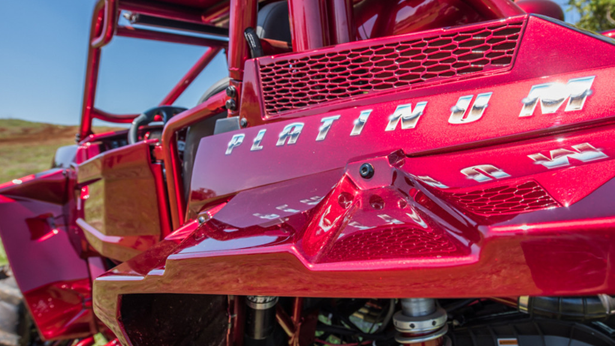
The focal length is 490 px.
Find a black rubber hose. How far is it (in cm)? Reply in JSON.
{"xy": [587, 306], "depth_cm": 87.4}
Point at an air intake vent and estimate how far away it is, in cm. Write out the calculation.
Pixel: (386, 65)
Edge pixels: (264, 87), (519, 37)
Size in pixels = sqrt((519 - 264)^2 + (87 - 37)^2) = 260 px
Real size ≈ 37.7 cm
Depth = focal length * real size / size in pixels = 490 * 37.7 / 260 = 71.0 cm
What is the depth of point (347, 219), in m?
0.567
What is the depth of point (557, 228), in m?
0.458
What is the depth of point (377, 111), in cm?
67.1
